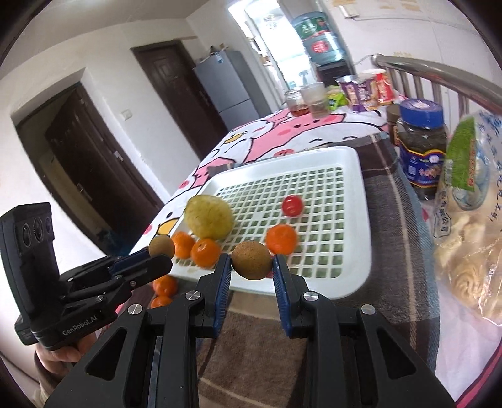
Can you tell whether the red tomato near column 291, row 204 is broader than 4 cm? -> no
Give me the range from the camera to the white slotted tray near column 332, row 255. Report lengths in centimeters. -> The estimated depth of the white slotted tray near column 332, row 255 from the camera is 19.1 cm.
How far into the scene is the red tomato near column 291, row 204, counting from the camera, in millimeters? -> The camera sees the red tomato near column 291, row 204 at a depth of 250 mm.
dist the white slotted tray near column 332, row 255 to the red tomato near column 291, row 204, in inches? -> The real-world distance between the white slotted tray near column 332, row 255 and the red tomato near column 291, row 204 is approximately 3.5 in.
